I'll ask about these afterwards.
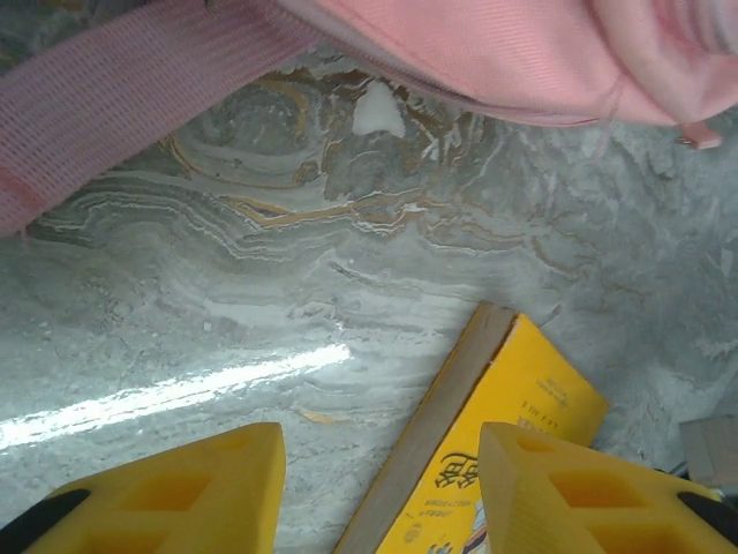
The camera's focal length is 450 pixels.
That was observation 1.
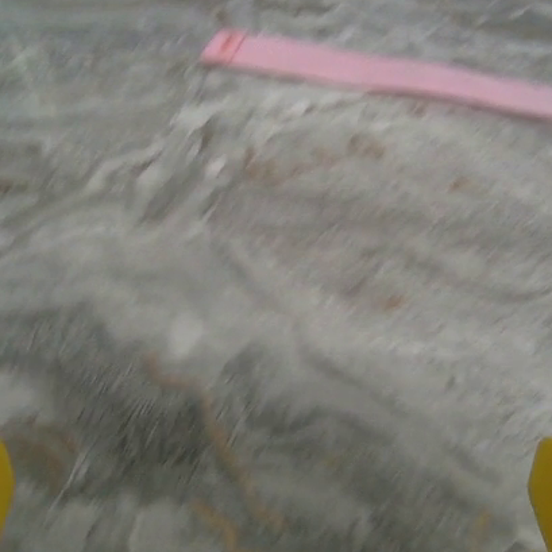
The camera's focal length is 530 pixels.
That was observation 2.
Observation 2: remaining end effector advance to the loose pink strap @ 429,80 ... 18.7 centimeters.
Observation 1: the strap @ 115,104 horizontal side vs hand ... Left.
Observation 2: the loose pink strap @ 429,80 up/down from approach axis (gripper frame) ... Up 4.6 centimeters.
